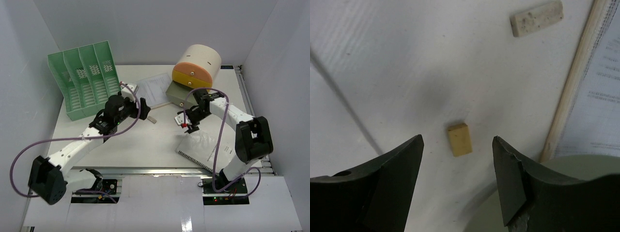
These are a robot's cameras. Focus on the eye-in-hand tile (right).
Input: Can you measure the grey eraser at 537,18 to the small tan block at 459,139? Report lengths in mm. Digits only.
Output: 147
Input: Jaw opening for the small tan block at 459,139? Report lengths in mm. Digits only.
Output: 24
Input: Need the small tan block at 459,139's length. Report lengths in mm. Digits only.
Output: 38
